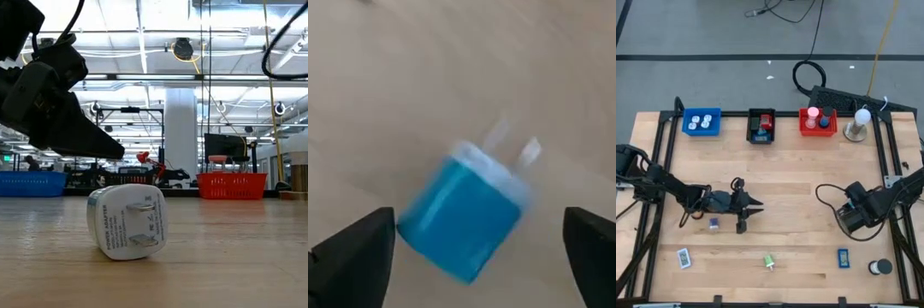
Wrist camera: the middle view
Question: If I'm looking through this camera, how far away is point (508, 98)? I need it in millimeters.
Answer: In this image, the depth of point (508, 98) is roughly 138 millimeters.

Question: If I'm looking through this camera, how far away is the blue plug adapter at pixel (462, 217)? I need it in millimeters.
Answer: In this image, the depth of the blue plug adapter at pixel (462, 217) is roughly 109 millimeters.

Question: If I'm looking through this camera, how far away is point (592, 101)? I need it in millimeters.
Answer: In this image, the depth of point (592, 101) is roughly 146 millimeters.

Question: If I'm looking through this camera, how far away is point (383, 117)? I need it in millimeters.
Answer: In this image, the depth of point (383, 117) is roughly 127 millimeters.

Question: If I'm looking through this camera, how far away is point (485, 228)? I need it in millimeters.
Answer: In this image, the depth of point (485, 228) is roughly 110 millimeters.

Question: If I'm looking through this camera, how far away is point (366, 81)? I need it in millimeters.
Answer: In this image, the depth of point (366, 81) is roughly 126 millimeters.

